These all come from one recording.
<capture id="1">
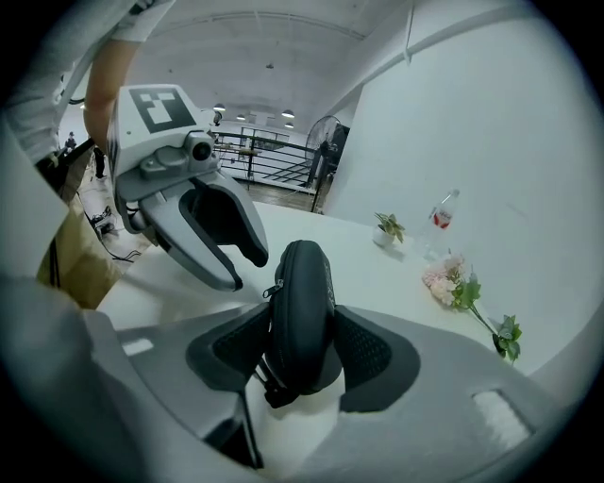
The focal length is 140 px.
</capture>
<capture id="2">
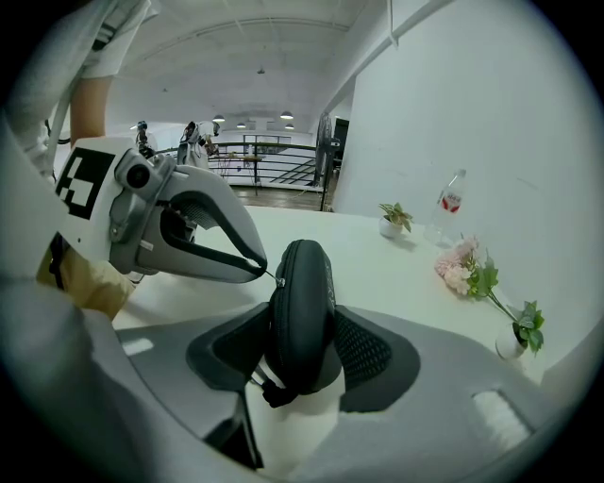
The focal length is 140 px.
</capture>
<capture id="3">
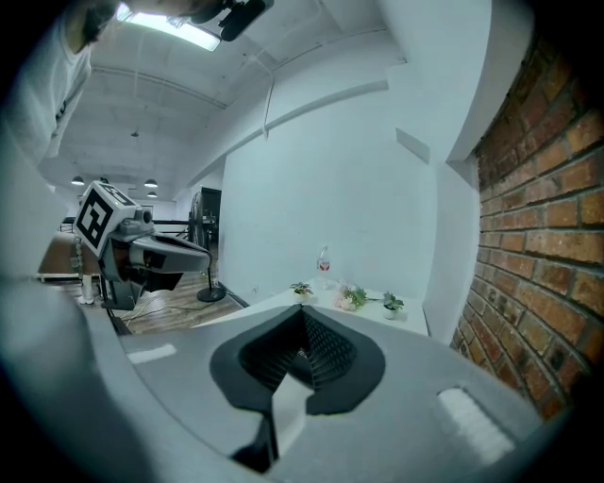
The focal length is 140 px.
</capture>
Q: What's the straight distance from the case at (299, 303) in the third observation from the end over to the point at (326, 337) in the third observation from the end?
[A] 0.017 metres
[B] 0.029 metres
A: [B]
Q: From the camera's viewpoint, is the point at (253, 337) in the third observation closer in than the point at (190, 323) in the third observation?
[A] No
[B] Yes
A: [B]
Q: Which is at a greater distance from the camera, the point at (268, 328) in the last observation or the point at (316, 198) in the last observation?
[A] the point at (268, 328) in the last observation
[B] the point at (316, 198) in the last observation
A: [B]
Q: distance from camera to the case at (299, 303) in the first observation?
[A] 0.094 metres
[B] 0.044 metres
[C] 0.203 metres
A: [A]
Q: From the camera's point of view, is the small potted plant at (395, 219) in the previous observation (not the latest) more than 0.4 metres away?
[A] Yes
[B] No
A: [B]
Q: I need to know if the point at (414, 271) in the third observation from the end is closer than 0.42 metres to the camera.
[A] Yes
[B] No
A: [A]
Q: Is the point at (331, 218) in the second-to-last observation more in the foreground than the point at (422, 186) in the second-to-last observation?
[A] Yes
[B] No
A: [A]
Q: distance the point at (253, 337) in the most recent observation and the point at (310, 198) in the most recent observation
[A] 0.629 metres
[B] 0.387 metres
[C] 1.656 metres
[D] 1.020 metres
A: [D]
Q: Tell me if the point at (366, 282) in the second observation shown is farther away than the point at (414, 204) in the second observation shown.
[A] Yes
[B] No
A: [B]
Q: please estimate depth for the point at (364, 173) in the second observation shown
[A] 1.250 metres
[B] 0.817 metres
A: [A]
